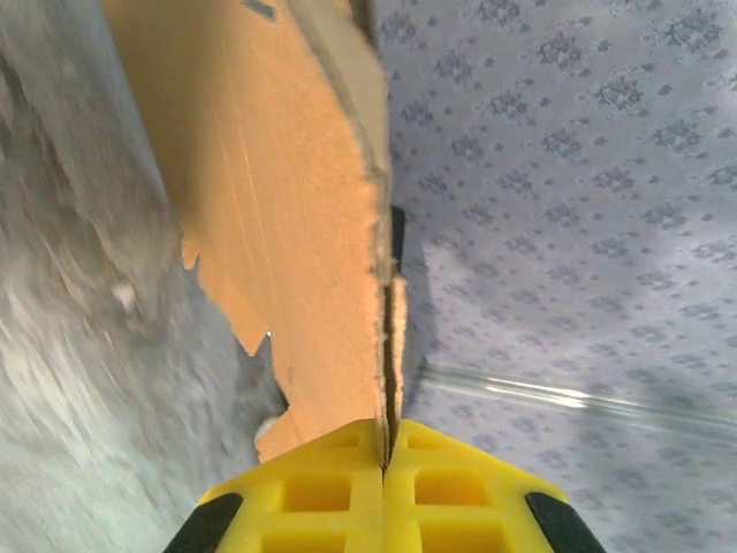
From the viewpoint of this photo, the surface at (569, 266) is 72.7 centimeters away.
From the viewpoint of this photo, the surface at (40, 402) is 33.4 centimeters away.
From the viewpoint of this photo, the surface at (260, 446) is 52.9 centimeters away.
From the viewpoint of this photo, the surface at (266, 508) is 6.1 centimeters away.
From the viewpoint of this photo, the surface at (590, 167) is 60.7 centimeters away.
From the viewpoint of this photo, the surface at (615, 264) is 69.1 centimeters away.
